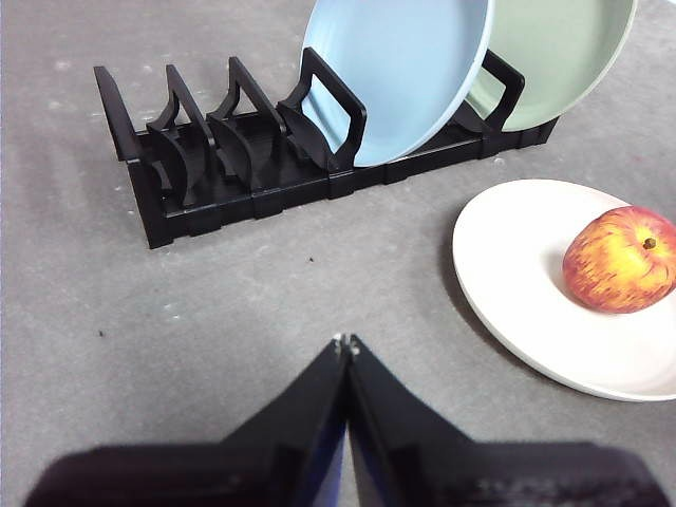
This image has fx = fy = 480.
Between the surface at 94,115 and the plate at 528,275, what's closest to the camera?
the plate at 528,275

